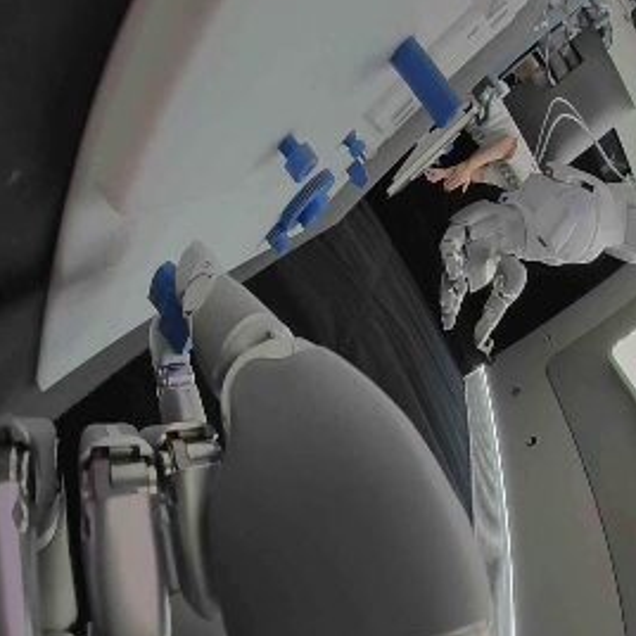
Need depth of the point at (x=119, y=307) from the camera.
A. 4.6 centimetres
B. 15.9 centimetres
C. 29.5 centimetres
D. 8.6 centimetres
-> B.
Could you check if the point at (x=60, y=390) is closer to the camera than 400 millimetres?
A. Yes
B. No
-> A.
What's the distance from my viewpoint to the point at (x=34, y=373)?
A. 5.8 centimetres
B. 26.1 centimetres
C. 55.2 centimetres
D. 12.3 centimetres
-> D.
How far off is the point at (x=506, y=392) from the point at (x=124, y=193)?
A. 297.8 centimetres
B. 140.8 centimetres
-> A.
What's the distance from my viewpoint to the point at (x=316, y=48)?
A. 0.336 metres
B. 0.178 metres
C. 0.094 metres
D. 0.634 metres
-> C.
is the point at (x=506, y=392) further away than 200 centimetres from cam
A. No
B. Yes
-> B.
